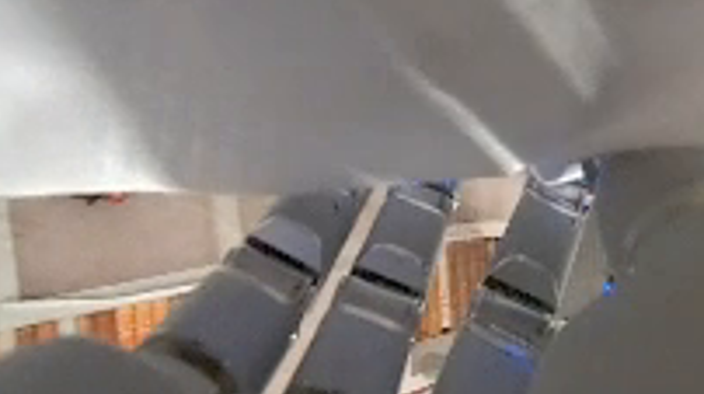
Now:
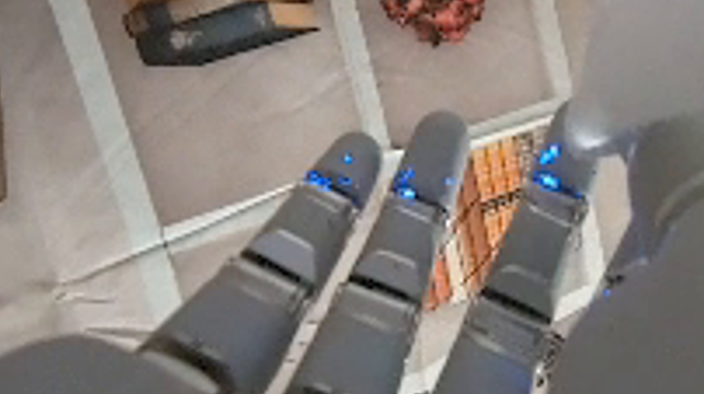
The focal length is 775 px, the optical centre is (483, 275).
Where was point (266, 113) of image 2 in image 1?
out of view
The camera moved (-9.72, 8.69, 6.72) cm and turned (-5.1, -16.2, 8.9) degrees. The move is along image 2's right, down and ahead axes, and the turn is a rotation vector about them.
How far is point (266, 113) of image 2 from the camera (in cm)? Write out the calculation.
Match in image 1: out of view, so can't triangulate
Depth by eye: about 50.8 cm
